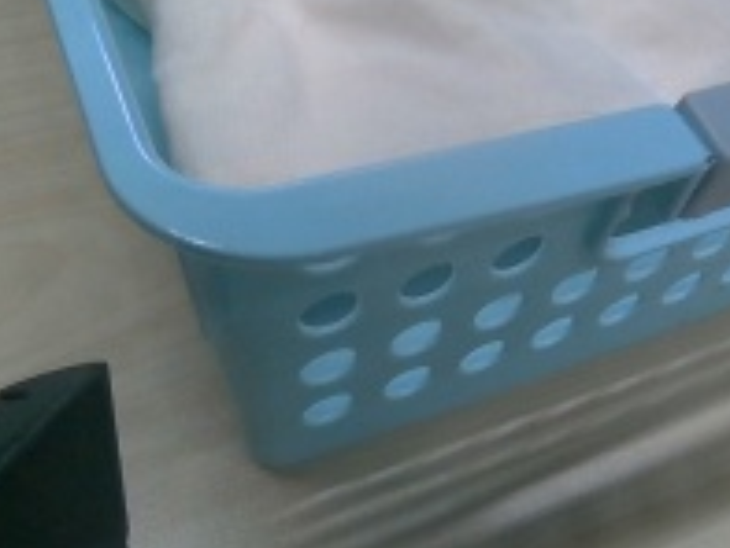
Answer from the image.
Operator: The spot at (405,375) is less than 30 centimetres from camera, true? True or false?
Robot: true
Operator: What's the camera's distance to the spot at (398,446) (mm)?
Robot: 161 millimetres
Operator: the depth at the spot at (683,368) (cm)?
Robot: 17.4 centimetres
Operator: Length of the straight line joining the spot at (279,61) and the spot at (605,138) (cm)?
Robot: 12.1 centimetres
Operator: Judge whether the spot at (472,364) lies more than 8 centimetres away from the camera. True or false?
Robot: true
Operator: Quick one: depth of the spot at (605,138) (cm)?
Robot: 9.5 centimetres
